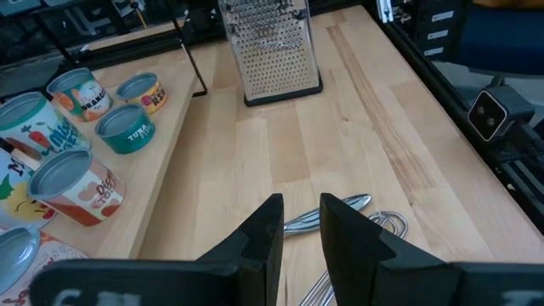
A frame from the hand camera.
Q: If the left and right halves of the photo were swapped, would the tomato can near (74, 185) end up in the right half?
A: yes
Q: Suppose you tipped the photo onto its side so its top edge faced right. Which of the teal tuna can near (125, 127) or the metal grater would sit nearer the right edge?
A: the metal grater
Q: With image x growing to the right, if the target is the teal tuna can near (125, 127) and the gripper is at the metal grater, is the error (target x minus gripper x) negative or positive?
A: negative
